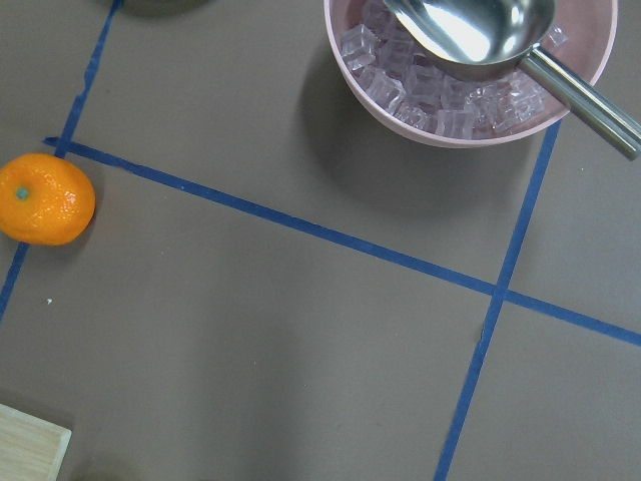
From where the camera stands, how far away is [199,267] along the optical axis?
0.40 metres

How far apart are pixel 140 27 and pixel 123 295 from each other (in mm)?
237

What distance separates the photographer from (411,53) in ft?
1.18

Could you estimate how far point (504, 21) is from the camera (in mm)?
315

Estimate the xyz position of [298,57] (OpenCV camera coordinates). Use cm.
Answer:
(-2.0, -16.0, 40.9)

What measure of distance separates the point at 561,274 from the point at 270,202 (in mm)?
257

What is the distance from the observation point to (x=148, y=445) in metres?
0.39

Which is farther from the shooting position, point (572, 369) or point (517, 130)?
point (572, 369)

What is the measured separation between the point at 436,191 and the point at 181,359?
26.1 centimetres

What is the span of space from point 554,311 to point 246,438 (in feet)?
0.93

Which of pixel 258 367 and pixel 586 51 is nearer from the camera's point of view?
pixel 586 51

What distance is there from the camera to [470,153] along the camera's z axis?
1.320 ft

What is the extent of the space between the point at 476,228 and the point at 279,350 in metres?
0.20

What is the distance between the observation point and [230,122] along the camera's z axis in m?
0.41

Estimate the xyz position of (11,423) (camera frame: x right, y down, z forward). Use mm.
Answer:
(-262, 156, 390)

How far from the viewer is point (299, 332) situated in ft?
1.30

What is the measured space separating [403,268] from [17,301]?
33.3 cm

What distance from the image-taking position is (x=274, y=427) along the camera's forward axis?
39.1cm

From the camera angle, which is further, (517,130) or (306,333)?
(306,333)

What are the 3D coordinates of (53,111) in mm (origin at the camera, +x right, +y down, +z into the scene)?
(-237, -112, 408)

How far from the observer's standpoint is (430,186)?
1.316 ft
